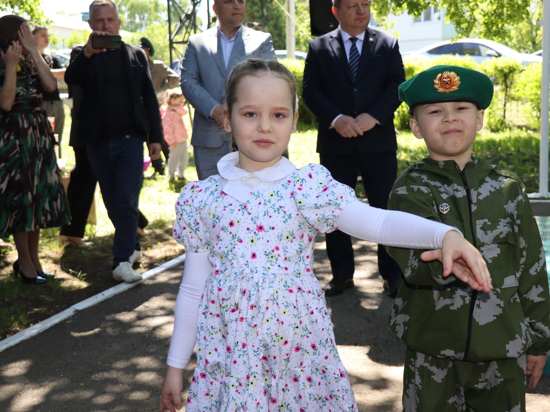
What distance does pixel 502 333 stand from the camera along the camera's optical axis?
245cm

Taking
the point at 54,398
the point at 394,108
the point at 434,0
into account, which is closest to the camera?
the point at 54,398

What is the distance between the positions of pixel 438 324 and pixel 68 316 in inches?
147

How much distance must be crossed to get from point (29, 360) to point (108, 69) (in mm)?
2772

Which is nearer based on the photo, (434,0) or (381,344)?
(381,344)

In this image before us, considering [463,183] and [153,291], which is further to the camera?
[153,291]

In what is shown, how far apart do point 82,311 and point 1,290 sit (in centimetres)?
96

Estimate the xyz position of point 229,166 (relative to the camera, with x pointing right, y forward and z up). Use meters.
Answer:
(-0.16, 2.48, 0.14)

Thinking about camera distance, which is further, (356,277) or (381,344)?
(356,277)

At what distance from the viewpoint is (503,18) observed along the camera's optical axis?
53.8 ft

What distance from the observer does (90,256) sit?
7222 millimetres

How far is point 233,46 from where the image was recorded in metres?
5.50

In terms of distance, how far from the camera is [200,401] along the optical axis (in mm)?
2263

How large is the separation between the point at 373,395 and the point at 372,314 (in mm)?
1312

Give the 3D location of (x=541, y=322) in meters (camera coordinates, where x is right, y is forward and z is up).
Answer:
(0.98, 2.52, -0.43)

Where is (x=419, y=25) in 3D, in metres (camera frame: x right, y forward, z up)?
(11.42, 53.84, 14.28)

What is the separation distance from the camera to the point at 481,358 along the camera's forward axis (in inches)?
96.0

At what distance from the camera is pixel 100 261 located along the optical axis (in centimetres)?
707

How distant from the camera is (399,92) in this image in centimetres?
275

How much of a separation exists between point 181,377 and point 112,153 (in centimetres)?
422

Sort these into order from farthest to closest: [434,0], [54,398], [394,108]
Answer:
[434,0]
[394,108]
[54,398]

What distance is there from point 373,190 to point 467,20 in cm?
1266

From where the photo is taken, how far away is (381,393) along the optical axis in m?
3.99
